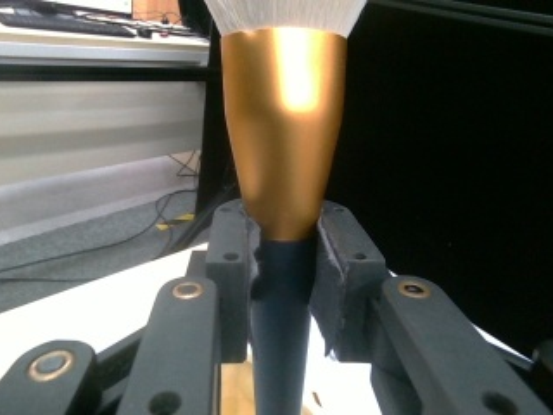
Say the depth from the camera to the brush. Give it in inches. 3.0 inches
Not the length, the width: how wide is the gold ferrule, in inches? 1.0 inches
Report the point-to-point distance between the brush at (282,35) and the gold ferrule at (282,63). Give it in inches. 0.2 inches
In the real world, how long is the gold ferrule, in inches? 1.9 inches
